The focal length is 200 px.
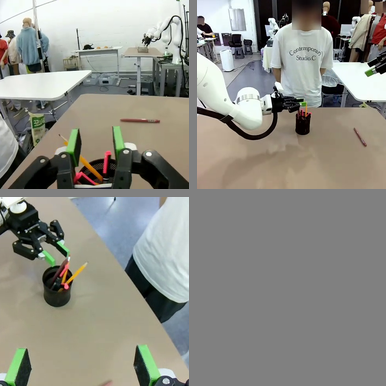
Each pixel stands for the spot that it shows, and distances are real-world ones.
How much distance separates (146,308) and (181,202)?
373 mm

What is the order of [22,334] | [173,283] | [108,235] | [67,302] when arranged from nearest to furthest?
[22,334] < [67,302] < [173,283] < [108,235]

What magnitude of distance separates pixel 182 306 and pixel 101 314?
1.541ft

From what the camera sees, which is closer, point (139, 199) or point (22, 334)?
point (22, 334)

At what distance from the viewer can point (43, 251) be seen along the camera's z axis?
0.473 m

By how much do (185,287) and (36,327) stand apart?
569mm

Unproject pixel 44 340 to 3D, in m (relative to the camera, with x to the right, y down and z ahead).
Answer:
(-0.137, 0.135, 0.529)

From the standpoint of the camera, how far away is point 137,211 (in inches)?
95.90

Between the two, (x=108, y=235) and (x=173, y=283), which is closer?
(x=173, y=283)

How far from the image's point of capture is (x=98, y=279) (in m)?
0.653

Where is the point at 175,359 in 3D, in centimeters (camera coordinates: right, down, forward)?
(25.6, 21.1, 56.2)

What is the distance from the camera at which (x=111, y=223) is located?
2219mm

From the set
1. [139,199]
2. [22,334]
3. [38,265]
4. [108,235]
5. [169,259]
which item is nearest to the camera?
[22,334]

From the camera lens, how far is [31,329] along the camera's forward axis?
536 millimetres

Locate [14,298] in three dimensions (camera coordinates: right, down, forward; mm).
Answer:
(-244, 21, 572)

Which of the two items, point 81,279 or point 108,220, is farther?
point 108,220

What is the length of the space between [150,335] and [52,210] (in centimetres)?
62.7

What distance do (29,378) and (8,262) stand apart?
0.390 m

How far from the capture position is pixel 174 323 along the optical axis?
67.73 inches

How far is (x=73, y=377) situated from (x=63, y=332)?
0.130 m

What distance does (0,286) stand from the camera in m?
0.582

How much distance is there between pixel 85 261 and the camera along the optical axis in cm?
68.2

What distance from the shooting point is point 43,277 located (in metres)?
0.519
